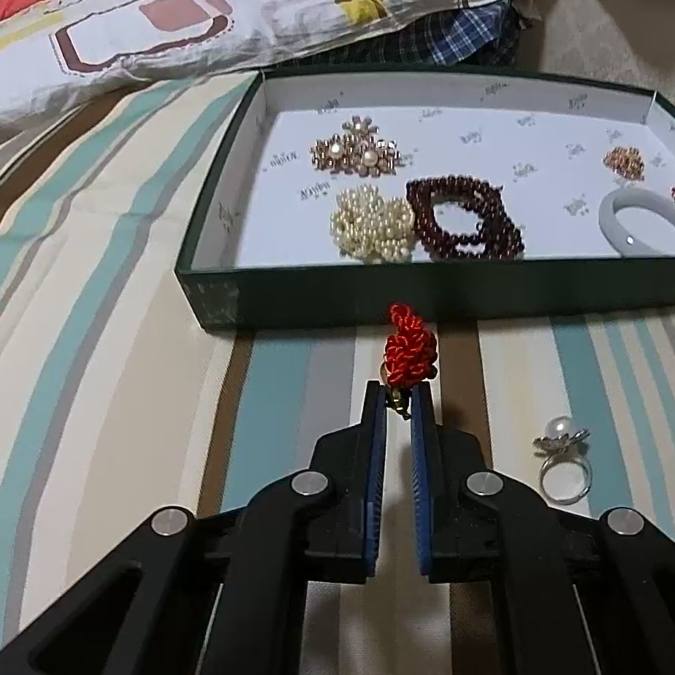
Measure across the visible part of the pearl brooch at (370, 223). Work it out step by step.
Real size ≈ 3.9 cm
Opposite edges: (331, 223), (413, 223)
Size in pixels = 413 − 331 = 82 px
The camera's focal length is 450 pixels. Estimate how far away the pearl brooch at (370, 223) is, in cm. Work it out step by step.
Distance from the camera = focal length × real size / size in pixels = 450 × 3.9 / 82 = 21.4 cm
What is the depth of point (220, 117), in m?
0.31
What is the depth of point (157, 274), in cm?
19.6
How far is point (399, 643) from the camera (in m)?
0.10
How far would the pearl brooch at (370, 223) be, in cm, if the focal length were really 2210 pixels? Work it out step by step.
Distance from the camera = focal length × real size / size in pixels = 2210 × 3.9 / 82 = 105.1 cm
